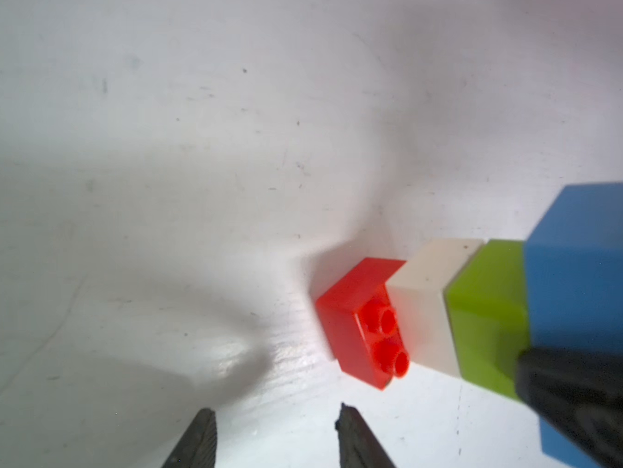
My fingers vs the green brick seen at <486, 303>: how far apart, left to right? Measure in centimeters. 5.5 cm right.
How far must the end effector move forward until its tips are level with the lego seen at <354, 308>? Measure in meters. 0.019 m.
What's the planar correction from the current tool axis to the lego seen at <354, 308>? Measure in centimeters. 2.4 cm right, 2.6 cm up.
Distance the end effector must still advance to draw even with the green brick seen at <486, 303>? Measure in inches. 0.2 in.
